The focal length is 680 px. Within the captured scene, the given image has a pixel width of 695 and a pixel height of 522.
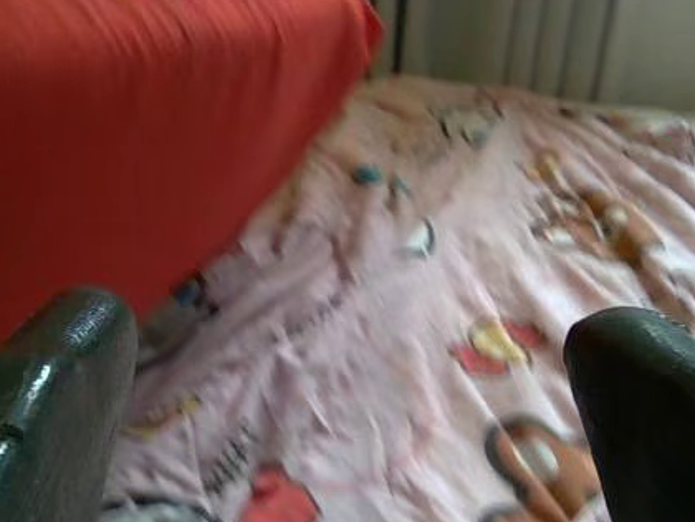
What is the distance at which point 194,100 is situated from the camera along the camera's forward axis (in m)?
0.31

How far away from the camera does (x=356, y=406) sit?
0.56 metres

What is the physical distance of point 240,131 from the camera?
0.39 metres

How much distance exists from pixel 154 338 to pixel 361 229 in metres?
0.28

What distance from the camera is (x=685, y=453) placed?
7.3 cm

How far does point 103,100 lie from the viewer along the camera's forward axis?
232 mm

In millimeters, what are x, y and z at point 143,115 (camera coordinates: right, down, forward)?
(-83, -58, 265)

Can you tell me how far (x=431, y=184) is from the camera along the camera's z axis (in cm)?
98.0

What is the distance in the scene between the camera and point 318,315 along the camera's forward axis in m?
0.65

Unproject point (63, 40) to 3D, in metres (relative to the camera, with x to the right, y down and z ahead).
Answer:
(-0.087, -0.067, 0.200)

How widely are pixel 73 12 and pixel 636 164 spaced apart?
1.04 metres

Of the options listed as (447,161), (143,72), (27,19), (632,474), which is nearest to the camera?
(632,474)

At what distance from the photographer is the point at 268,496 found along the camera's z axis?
0.48 metres

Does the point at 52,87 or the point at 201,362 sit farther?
the point at 201,362

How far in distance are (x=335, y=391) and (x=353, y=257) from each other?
0.23 meters

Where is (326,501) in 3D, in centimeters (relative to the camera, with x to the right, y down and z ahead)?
(-1.6, 17.7, 48.3)

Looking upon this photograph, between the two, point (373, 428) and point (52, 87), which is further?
point (373, 428)

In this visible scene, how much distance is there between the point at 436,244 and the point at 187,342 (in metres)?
0.32

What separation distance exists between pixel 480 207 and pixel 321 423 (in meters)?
0.48

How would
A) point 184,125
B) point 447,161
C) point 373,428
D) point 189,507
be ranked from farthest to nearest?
point 447,161 > point 373,428 > point 189,507 > point 184,125

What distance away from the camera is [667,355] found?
8.1 cm

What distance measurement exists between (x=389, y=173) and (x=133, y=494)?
632mm

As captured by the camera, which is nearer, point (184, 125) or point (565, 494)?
point (184, 125)
